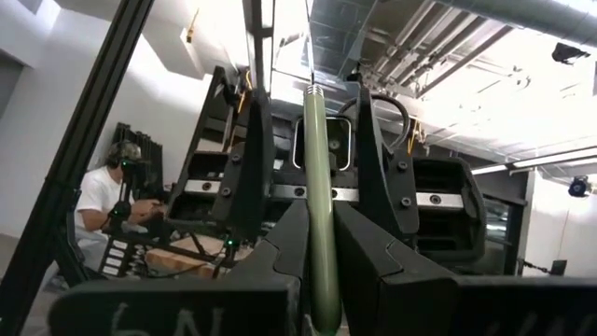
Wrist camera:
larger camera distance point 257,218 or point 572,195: Point 572,195.
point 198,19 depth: 10.3 ft.
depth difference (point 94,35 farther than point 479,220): 12.1 ft.
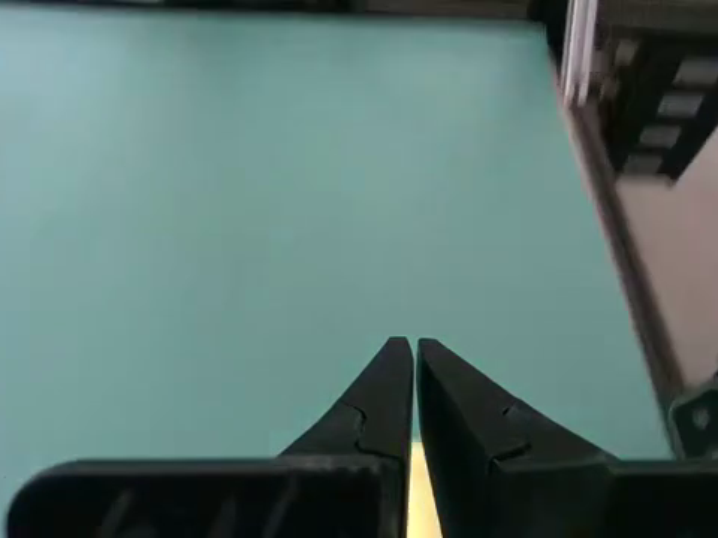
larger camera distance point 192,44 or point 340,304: Point 192,44.
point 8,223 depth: 1.1 ft.
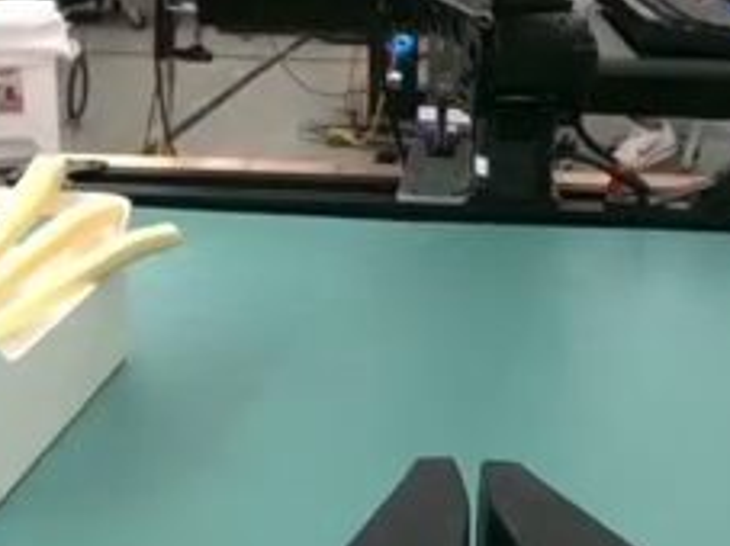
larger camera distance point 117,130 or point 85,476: Point 117,130.
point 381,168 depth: 2.8 ft.
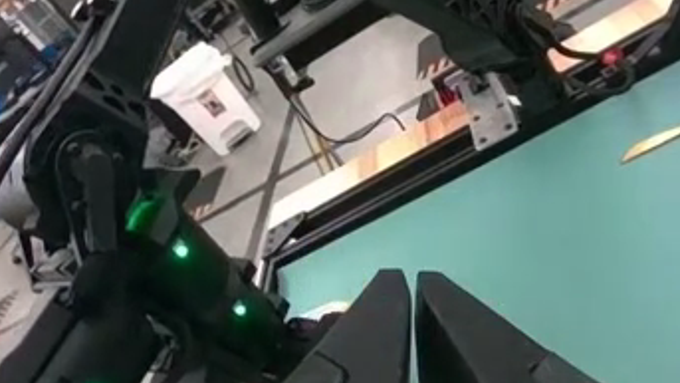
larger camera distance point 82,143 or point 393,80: Point 393,80.
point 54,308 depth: 1.1 ft.
